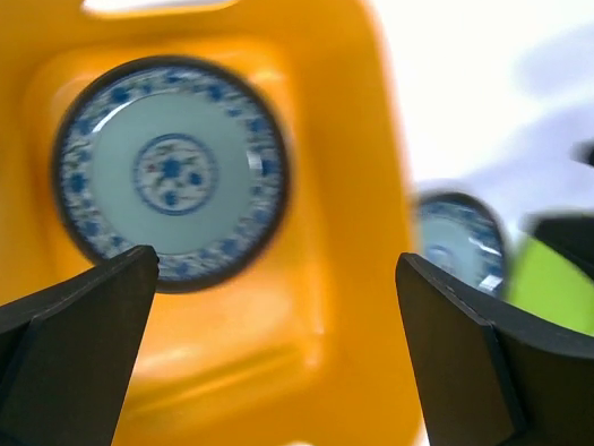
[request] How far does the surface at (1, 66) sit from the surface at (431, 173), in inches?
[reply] 12.7 inches
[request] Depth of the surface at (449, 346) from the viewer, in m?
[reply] 0.101 metres
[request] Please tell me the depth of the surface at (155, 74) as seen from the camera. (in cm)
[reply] 27.3 centimetres
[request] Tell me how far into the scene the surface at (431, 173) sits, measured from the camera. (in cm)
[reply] 39.5 centimetres
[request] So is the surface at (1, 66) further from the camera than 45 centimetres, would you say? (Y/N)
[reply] N
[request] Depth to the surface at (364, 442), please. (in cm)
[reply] 30.3 centimetres
